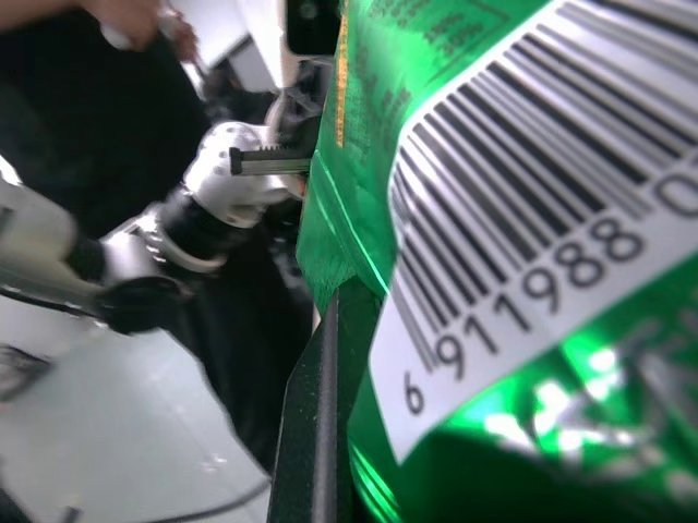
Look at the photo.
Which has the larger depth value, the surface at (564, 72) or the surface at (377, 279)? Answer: surface at (377, 279)
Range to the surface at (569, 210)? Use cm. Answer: 4.6
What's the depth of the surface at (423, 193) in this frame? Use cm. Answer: 6.2
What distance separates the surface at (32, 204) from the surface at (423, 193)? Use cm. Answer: 29.4
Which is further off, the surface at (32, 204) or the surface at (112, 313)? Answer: surface at (112, 313)
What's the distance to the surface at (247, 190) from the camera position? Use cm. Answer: 27.8
